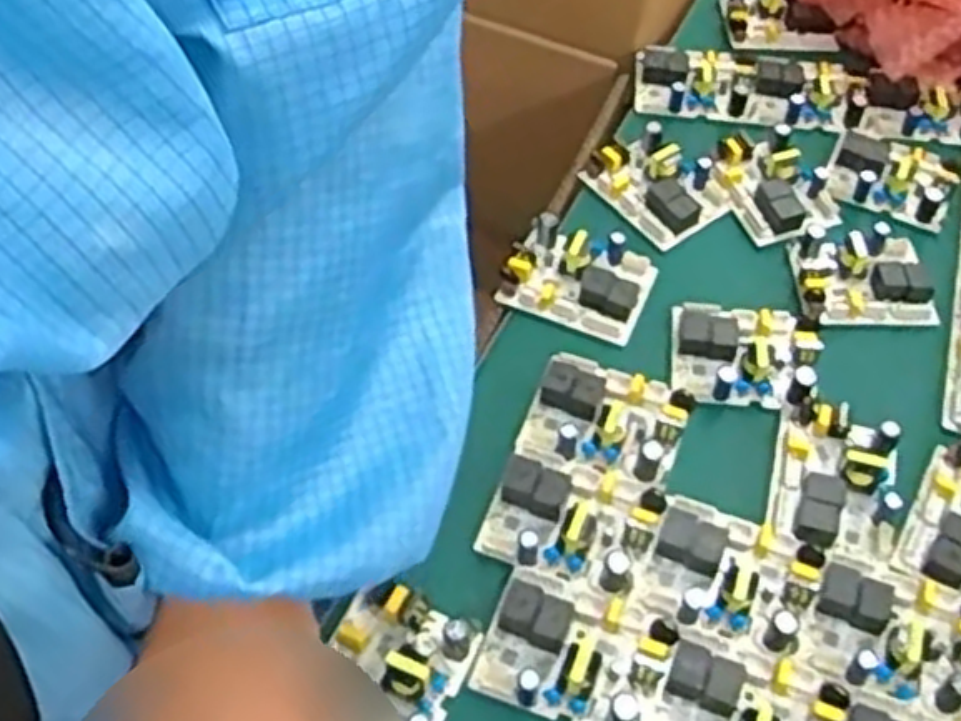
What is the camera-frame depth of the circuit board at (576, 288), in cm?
64.2
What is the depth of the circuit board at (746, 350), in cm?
61.5
